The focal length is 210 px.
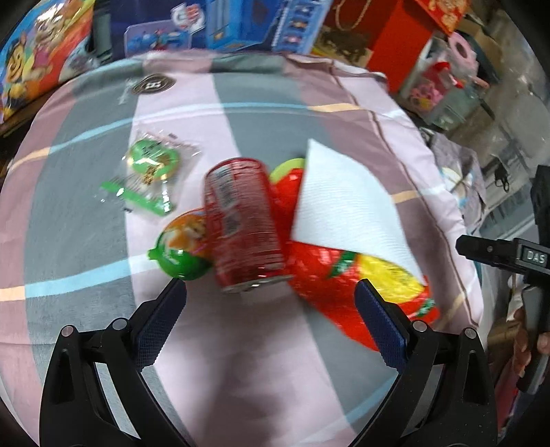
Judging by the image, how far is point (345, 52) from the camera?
1.629 feet

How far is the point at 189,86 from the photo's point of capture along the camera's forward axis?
0.943ft

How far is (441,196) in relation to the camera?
1.064 ft

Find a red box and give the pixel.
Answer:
[402,37]

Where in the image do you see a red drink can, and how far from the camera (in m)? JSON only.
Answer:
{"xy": [242, 224], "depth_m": 0.133}

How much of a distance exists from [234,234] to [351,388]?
0.590ft

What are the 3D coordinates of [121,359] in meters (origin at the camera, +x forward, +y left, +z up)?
(0.045, 0.047, -0.044)

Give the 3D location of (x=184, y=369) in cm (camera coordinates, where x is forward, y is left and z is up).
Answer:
(12.5, 6.5, -11.3)

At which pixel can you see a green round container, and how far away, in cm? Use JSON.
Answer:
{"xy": [182, 246], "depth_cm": 14.8}

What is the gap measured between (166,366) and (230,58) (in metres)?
0.44

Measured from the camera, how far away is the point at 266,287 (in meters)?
0.17

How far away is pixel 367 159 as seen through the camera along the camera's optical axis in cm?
30.4

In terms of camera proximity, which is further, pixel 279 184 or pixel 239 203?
pixel 279 184

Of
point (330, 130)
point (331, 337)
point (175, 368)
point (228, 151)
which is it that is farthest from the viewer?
point (330, 130)

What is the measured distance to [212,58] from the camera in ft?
0.92

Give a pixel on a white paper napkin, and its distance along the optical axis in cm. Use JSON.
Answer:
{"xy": [343, 203], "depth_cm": 15.4}

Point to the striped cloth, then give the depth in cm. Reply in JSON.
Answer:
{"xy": [220, 378], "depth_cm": 12.9}

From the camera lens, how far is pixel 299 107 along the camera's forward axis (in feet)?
1.06

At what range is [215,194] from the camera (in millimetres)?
147

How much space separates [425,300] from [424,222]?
19.9 centimetres

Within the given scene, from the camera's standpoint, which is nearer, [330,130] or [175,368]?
[175,368]

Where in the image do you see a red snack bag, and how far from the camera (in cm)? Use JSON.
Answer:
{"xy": [343, 275], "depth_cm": 14.8}

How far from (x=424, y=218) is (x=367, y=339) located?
0.783 ft
